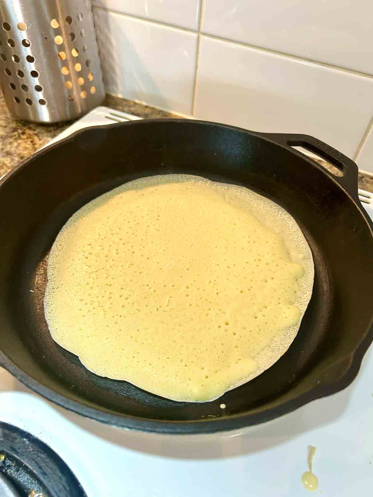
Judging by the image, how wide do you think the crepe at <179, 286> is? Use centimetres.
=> 21.8 centimetres.
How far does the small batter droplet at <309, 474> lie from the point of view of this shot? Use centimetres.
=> 36.6 centimetres.
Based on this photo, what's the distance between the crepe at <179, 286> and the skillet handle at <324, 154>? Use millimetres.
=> 162 millimetres.
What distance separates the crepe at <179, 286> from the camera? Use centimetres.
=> 46.1 centimetres.
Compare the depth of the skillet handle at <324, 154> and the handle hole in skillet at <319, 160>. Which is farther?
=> The handle hole in skillet.
